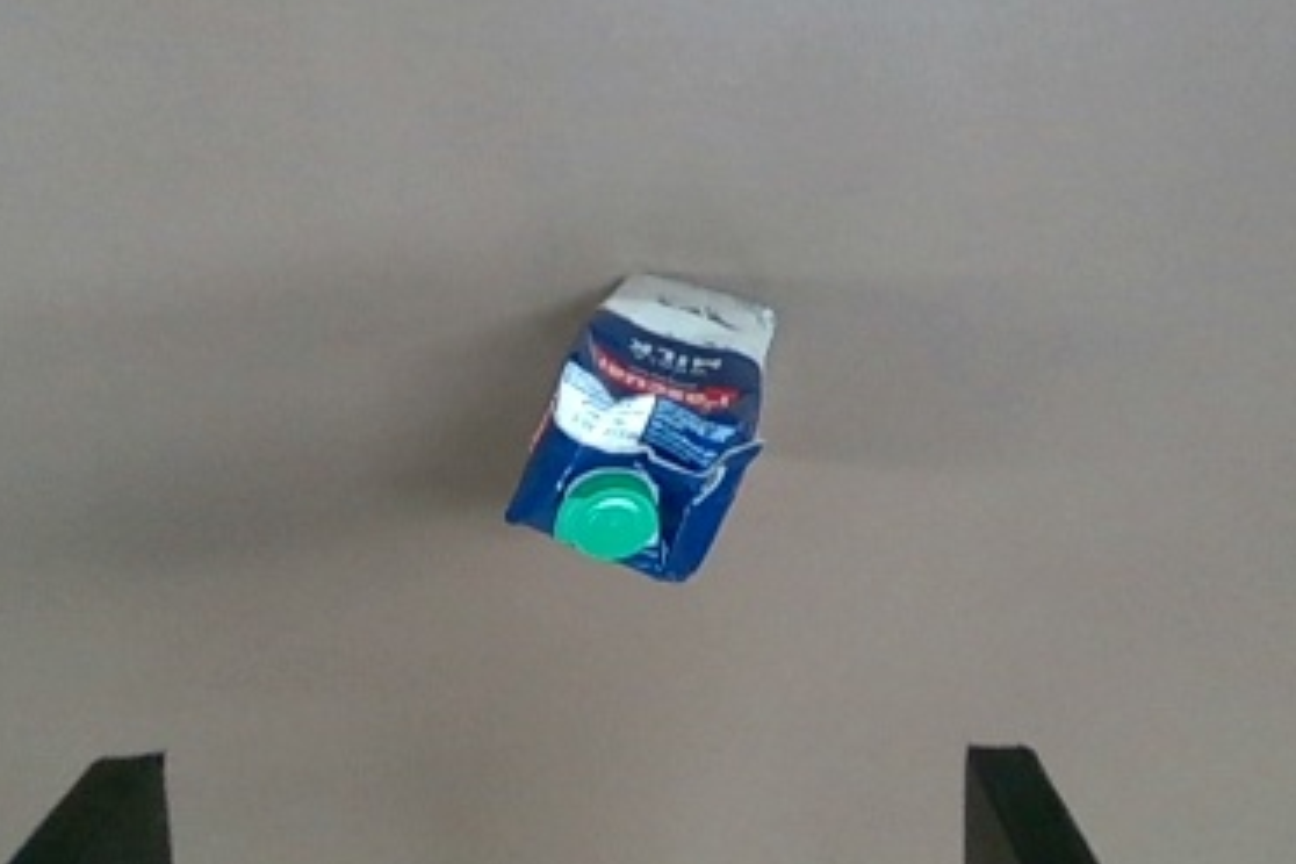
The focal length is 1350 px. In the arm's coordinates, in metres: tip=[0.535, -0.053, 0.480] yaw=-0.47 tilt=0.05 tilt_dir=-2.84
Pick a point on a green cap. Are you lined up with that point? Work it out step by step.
Green cap: at (604, 517)
Going straight down, the gripper lands at: (663, 250)
Gap right in the picture ≈ -0.017 m
Gap up in the picture ≈ -0.068 m
Picture right, in the arm's axes = (cos(yaw), sin(yaw)) = (cos(-0.47), sin(-0.47)) = (0.892, -0.453)
Picture up, in the arm's axes = (-sin(yaw), cos(yaw)) = (0.453, 0.892)
Move = gap right * picture right + gap up * picture up = -0.017 * (0.892, -0.453) + (-0.068) * (0.453, 0.892) = (-0.046, -0.053) m
Goal = tip + move = (0.535, -0.053) + (-0.046, -0.053) = (0.489, -0.106) m
Distance to move = sqrt((-0.046)^2 + (-0.053)^2) = 0.070 m
Lined up (within 0.02 m)? 0.070 >= 0.02, so no
